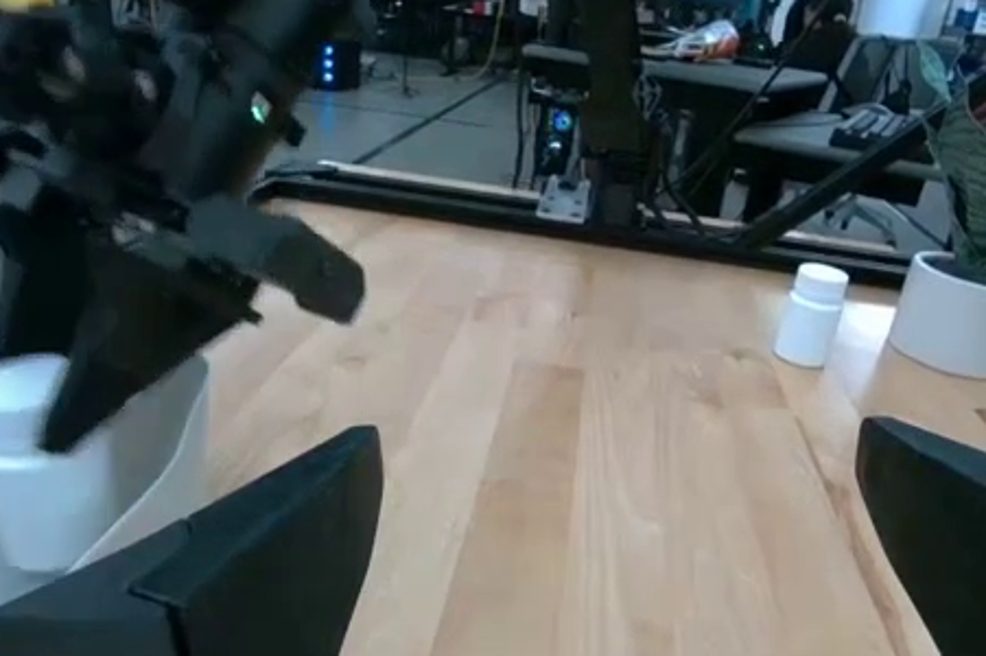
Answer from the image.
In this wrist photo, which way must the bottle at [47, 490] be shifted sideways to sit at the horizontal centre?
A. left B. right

B

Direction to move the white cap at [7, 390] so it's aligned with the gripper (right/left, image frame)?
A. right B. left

A

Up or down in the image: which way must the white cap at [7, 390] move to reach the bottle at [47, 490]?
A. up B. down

B

